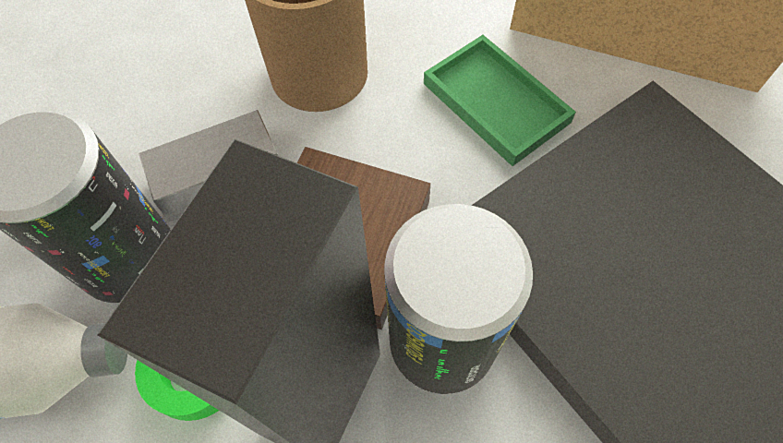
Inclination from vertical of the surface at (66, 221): 0 deg
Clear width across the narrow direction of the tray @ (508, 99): 0.053 m
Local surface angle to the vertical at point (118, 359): 0 deg
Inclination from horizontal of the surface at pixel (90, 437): 0 deg
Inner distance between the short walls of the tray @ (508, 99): 0.092 m
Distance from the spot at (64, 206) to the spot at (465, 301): 0.196 m
